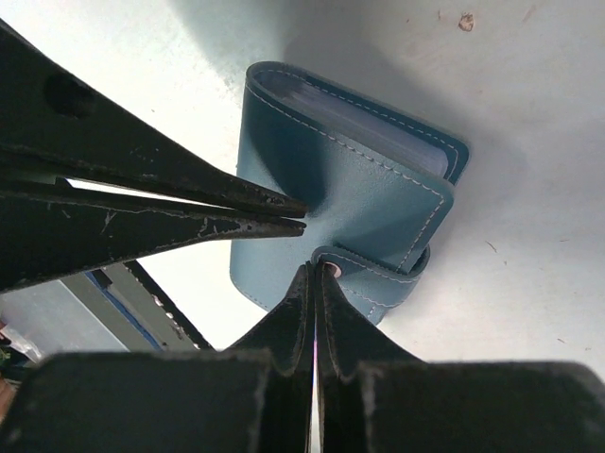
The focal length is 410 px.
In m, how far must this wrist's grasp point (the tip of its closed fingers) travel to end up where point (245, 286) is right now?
0.052

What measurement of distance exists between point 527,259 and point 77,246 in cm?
13.2

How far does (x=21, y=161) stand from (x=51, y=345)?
58.8cm

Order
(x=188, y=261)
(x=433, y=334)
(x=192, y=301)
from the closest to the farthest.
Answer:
(x=433, y=334) < (x=188, y=261) < (x=192, y=301)

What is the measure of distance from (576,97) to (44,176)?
122mm

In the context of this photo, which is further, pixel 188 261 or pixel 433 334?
pixel 188 261

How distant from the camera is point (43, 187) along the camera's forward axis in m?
0.075

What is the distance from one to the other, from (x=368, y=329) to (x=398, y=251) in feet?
0.161

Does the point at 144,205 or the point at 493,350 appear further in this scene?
the point at 493,350

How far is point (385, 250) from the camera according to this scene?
0.133 meters

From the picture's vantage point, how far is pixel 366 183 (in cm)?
12.1

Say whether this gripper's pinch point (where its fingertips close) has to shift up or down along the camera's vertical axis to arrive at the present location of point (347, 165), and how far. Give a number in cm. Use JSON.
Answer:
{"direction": "up", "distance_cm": 3.5}

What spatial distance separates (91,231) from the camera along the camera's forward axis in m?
0.081

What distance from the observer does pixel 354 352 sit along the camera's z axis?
0.073 meters

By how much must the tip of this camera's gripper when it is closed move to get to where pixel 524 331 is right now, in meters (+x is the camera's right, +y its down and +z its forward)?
(0.081, 0.024, 0.005)

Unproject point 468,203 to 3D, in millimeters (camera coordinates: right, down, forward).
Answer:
(55, -8, 133)

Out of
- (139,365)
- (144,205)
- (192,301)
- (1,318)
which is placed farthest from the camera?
(1,318)

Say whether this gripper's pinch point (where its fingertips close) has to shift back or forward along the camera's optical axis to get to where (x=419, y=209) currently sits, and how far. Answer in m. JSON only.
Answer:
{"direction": "back", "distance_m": 0.031}

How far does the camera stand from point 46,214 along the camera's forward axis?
7.4cm

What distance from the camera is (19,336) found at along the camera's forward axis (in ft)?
2.032

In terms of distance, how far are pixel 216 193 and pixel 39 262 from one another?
4.2 centimetres

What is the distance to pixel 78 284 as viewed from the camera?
0.353 meters

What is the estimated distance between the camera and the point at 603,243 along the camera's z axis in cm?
11.9

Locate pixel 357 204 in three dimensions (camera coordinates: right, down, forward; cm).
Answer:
(1.7, -0.7, 12.7)

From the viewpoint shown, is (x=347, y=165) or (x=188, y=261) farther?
(x=188, y=261)

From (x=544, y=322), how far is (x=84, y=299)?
1.183 ft

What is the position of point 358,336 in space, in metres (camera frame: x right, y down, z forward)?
(0.011, 0.022, 0.082)
